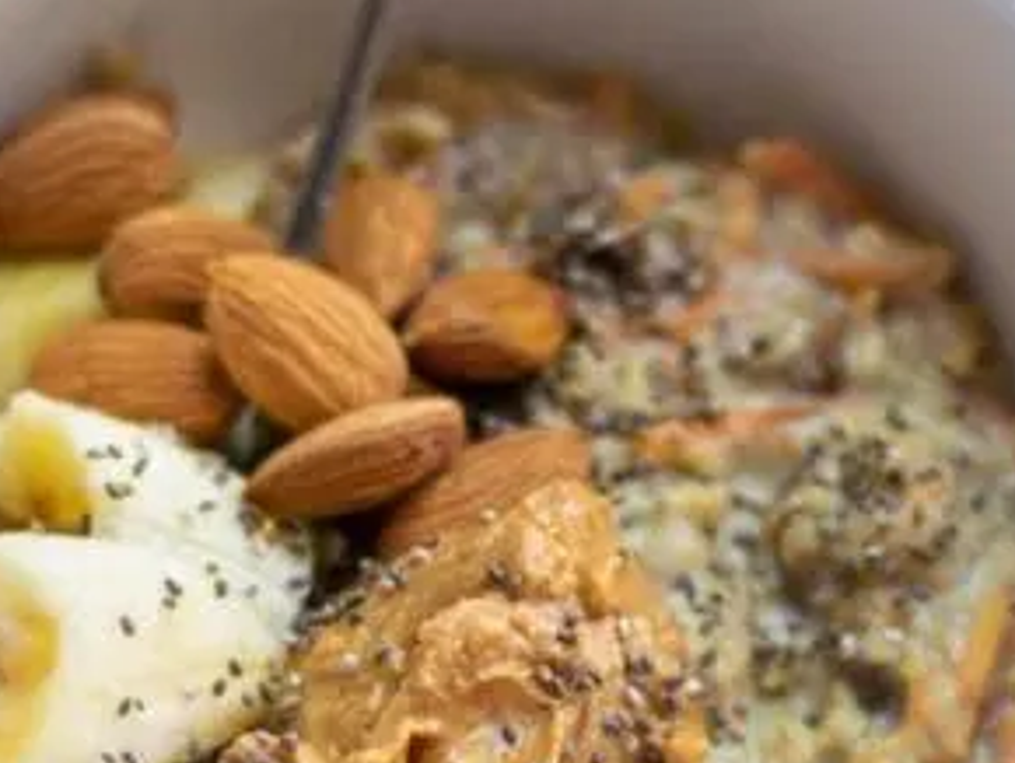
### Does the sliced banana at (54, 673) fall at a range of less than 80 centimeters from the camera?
yep

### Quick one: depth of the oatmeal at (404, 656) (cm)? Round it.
48 centimeters

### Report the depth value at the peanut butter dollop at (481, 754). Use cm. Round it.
47 centimeters

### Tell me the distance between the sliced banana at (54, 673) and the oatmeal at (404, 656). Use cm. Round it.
3 centimeters

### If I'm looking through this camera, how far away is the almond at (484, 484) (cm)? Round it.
50 centimeters

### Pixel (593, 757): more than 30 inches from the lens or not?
nope

